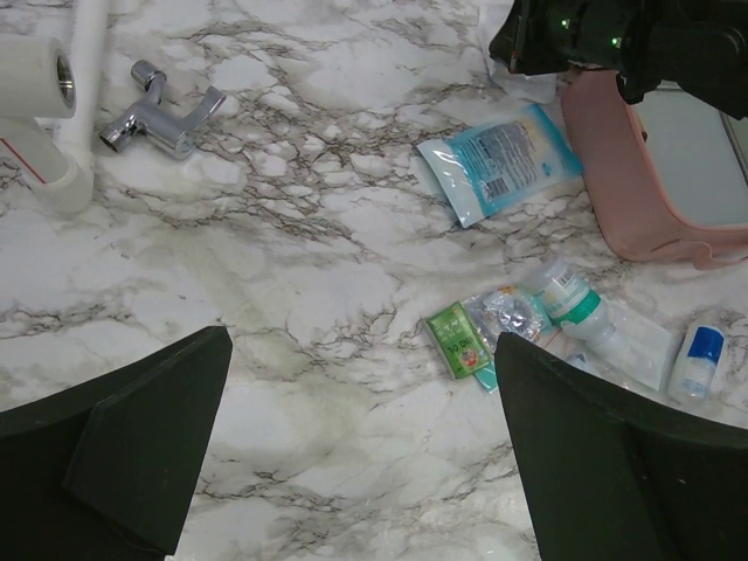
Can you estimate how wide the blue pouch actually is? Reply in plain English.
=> A grasp on the blue pouch requires a jaw opening of about 8.5 cm.
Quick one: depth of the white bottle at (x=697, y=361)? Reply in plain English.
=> In this image, the depth of the white bottle at (x=697, y=361) is roughly 44.1 cm.
